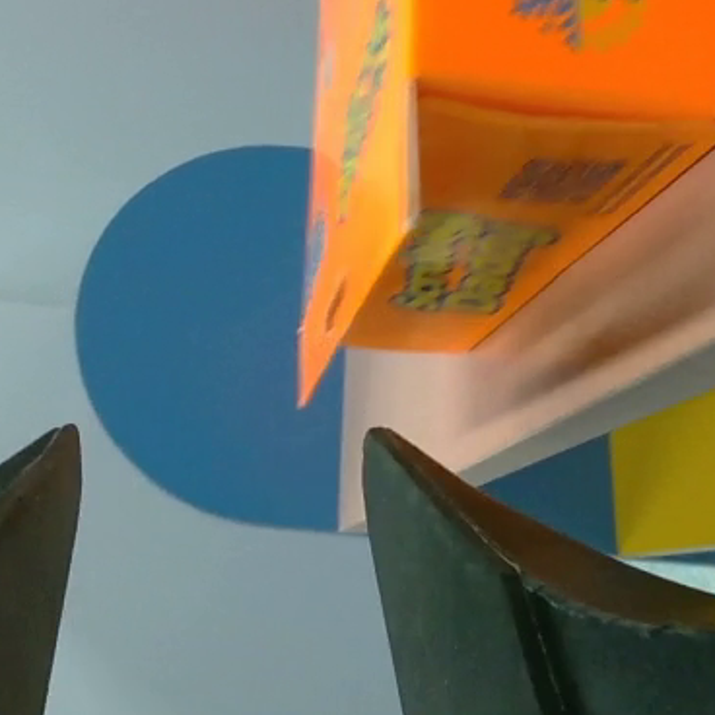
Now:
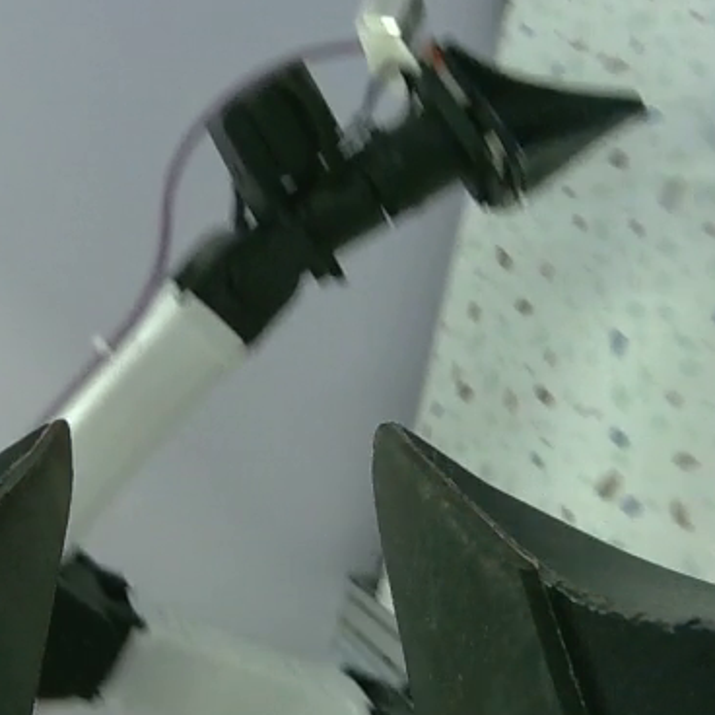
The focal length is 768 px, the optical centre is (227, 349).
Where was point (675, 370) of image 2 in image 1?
out of view
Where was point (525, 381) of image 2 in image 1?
out of view
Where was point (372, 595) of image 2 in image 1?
out of view
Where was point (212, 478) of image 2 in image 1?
out of view
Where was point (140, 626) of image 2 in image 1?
out of view
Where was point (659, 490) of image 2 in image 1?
out of view
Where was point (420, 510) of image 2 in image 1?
on the gripper
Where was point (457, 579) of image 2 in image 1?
on the gripper
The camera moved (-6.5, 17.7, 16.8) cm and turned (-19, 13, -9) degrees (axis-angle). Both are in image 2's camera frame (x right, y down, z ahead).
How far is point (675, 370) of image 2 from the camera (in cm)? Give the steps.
Same point in image 1: out of view, so can't triangulate
Depth ≈ 52.6 cm
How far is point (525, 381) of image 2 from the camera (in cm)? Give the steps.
Same point in image 1: out of view, so can't triangulate
Depth ≈ 67.5 cm
